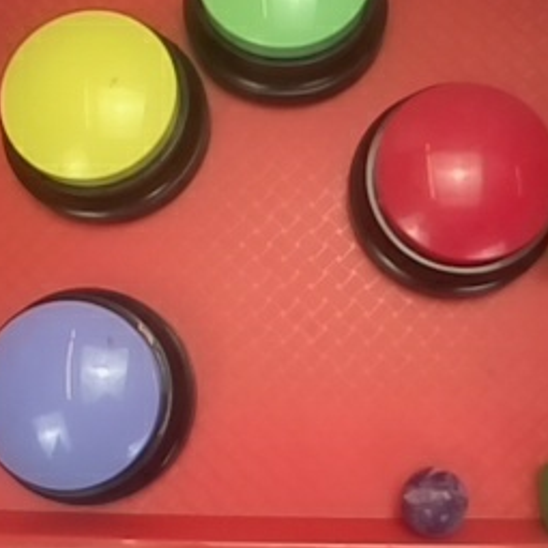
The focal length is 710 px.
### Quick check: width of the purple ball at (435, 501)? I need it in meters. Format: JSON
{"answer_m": 0.026}

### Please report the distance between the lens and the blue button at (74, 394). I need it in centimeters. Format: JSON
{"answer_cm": 25.8}

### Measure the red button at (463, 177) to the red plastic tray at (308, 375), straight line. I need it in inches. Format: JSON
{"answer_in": 3.9}

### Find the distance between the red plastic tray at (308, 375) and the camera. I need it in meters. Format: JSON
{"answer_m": 0.293}

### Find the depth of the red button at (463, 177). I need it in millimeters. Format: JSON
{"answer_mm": 257}

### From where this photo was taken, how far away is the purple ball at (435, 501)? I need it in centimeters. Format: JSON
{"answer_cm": 27.2}

